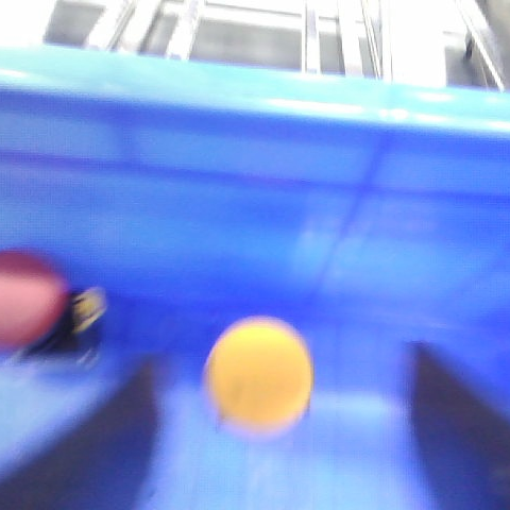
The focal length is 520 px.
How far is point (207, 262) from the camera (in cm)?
21.4
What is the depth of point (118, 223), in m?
0.187
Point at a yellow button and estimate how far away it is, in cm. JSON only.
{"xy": [257, 374], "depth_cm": 18.4}
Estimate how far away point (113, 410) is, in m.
0.087
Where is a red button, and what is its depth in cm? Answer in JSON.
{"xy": [5, 301], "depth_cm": 18.7}
